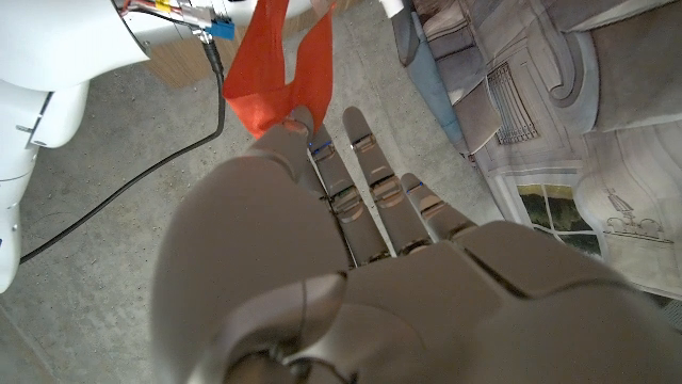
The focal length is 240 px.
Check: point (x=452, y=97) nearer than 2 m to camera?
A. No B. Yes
B
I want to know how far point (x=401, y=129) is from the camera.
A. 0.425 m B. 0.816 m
B
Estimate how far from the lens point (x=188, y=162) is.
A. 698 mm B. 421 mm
A
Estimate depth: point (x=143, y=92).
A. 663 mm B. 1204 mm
A
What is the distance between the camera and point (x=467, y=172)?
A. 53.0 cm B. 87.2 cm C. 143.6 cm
B
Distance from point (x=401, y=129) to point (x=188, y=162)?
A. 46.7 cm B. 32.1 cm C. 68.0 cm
C
